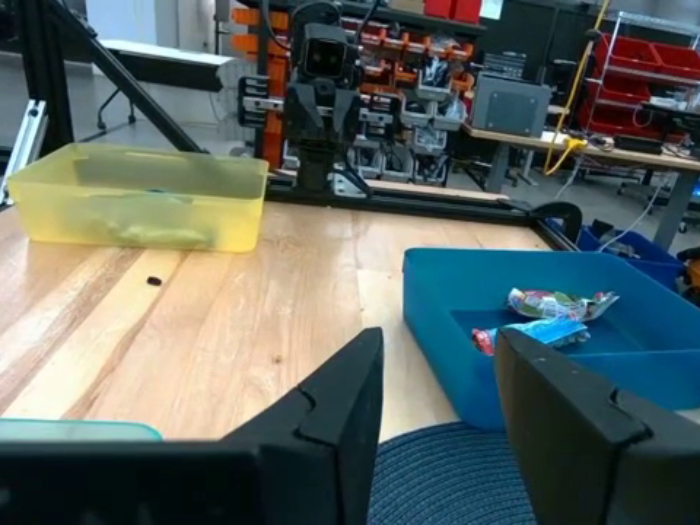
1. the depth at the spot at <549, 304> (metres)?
Around 0.457 m.
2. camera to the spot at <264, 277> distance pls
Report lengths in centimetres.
Around 51.6 cm.
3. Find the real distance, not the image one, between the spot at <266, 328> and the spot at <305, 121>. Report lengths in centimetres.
Around 22.1 cm.
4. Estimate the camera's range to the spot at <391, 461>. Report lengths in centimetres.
Around 29.9 cm.
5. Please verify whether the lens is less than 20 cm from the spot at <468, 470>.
No.
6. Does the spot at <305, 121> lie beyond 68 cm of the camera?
No.
